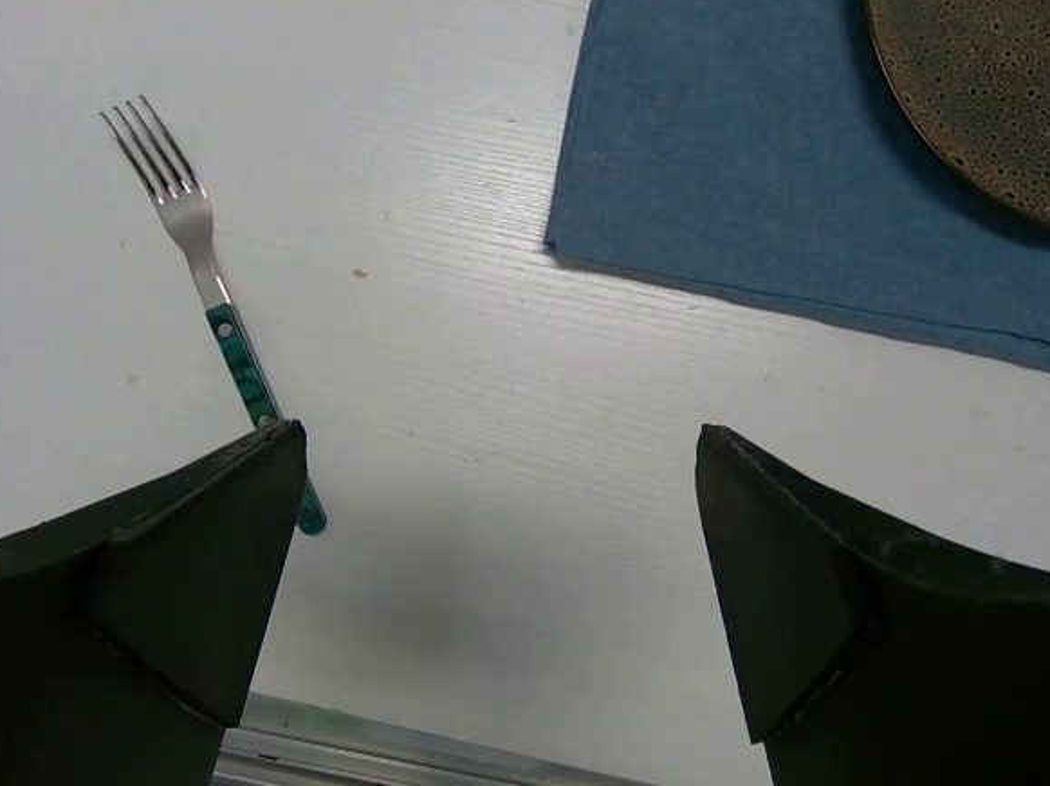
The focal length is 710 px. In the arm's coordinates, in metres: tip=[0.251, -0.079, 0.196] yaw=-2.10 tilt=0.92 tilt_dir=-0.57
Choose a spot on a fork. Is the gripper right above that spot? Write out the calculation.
Fork: pixel (213, 307)
Spot straight below the gripper: (495, 410)
Error right in the picture ≈ -0.132 m
Error up in the picture ≈ 0.048 m
Picture right, in the arm's axes = (cos(yaw), sin(yaw)) = (cos(-2.10), sin(-2.10)) = (-0.505, -0.863)
Picture up, in the arm's axes = (-sin(yaw), cos(yaw)) = (0.863, -0.505)
Move = error right × picture right + error up × picture up = -0.132 × (-0.505, -0.863) + 0.048 × (0.863, -0.505) = (0.108, 0.090) m
Target = tip + move = (0.251, -0.079) + (0.108, 0.090) = (0.359, 0.011) m
Length of the move = √(0.108² + 0.090²) = 0.141 m
Lined up (within 0.02 m)? 0.141 ≥ 0.02, so no
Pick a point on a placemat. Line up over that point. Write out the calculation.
Placemat: pixel (753, 173)
Spot straight below the gripper: (495, 410)
Error right in the picture ≈ 0.121 m
Error up in the picture ≈ 0.110 m
Picture right, in the arm's axes = (cos(yaw), sin(yaw)) = (cos(-2.10), sin(-2.10)) = (-0.505, -0.863)
Picture up, in the arm's axes = (-sin(yaw), cos(yaw)) = (0.863, -0.505)
Move = error right × picture right + error up × picture up = 0.121 × (-0.505, -0.863) + 0.110 × (0.863, -0.505) = (0.034, -0.160) m
Target = tip + move = (0.251, -0.079) + (0.034, -0.160) = (0.285, -0.239) m
Length of the move = √(0.034² + (-0.160)²) = 0.164 m
Lined up before the move (within 0.02 m)? 0.164 ≥ 0.02, so no
